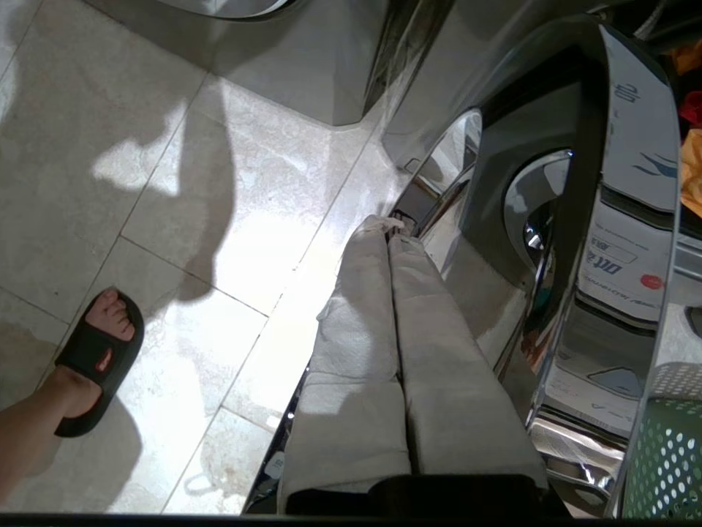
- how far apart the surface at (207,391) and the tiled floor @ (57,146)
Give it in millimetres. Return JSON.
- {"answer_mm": 674}
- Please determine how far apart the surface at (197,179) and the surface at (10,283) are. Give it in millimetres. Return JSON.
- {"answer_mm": 510}
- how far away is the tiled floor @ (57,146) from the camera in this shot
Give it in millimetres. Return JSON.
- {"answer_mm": 1116}
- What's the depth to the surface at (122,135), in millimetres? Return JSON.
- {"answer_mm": 1109}
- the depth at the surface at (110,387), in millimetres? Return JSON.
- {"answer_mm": 1038}
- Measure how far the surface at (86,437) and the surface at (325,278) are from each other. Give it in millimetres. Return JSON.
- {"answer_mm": 662}
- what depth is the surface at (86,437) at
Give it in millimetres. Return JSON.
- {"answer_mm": 1083}
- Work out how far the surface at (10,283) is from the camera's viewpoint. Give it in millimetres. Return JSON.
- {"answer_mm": 1109}
